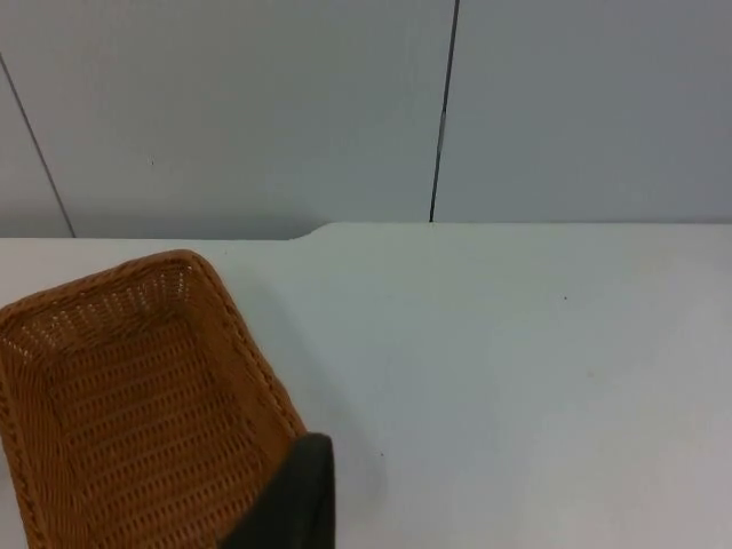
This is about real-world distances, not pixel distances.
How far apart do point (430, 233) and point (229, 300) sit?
260 millimetres

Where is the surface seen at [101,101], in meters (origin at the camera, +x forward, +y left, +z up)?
(0.658, 0.246, 0.181)

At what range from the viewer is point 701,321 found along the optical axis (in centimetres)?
68.8

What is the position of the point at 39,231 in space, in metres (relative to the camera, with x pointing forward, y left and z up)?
(0.792, 0.366, 0.071)

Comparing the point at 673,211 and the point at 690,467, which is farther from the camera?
the point at 673,211

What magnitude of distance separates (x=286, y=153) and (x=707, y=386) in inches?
17.90

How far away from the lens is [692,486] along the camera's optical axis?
56.9cm

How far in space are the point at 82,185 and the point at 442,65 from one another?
0.394 m

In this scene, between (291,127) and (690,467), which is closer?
(690,467)

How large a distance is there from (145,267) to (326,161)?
210 mm

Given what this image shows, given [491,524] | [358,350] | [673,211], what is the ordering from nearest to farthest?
[491,524] → [358,350] → [673,211]

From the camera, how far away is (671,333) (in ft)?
2.222

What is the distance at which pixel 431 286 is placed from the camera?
28.15 inches

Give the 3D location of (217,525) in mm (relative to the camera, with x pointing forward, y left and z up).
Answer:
(533, 111, -176)

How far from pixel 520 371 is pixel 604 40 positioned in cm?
29.8

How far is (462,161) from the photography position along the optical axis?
710 millimetres

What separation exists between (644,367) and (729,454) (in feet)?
0.331

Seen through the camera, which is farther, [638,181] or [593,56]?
[638,181]

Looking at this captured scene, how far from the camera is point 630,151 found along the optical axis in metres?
0.699

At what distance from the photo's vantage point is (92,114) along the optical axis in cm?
67.1

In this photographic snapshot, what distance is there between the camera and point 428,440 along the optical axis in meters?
0.594

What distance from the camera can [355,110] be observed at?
66.2 cm

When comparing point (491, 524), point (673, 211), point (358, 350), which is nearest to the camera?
point (491, 524)
